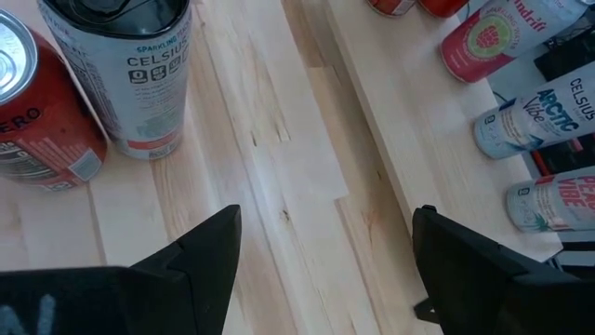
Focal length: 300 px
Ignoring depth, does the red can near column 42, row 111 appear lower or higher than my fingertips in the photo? higher
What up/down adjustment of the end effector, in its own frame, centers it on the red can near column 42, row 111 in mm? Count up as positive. +34
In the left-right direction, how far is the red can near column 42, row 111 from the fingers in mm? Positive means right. -131
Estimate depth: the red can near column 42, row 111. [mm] 136
